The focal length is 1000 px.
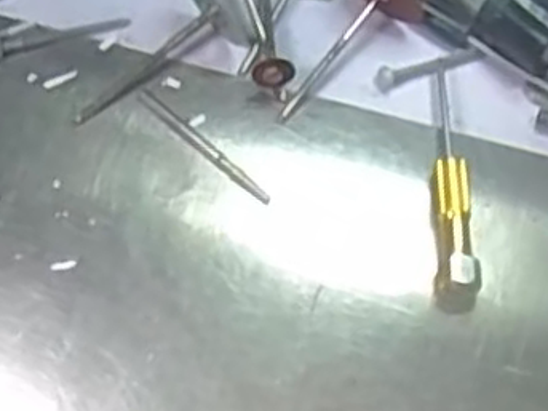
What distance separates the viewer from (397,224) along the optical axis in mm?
244

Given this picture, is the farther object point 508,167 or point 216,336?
point 508,167

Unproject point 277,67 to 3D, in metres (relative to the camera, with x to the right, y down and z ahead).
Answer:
(0.001, -0.034, 0.249)

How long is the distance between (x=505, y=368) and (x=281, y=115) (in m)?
0.081

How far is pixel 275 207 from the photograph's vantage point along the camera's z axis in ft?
0.794

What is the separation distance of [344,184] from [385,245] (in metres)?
0.018

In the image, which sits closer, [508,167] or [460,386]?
[460,386]

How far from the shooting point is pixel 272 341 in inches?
8.93

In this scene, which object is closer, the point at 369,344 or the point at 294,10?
the point at 369,344

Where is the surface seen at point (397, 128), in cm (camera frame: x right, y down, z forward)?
(3.1, -2.0, 25.7)

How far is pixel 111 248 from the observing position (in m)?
0.233

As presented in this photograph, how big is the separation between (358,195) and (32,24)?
96 millimetres

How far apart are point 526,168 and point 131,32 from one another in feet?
0.352

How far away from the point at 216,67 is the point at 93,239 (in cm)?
5.8

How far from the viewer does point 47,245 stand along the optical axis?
0.759 feet

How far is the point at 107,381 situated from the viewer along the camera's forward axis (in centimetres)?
21.9

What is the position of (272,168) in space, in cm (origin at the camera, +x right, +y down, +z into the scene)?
(0.0, -0.9, 24.7)

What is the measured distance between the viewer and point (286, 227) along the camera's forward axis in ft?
0.786

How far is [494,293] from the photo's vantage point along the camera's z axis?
23.7 cm

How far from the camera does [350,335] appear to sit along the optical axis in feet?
0.753

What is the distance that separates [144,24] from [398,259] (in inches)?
3.60
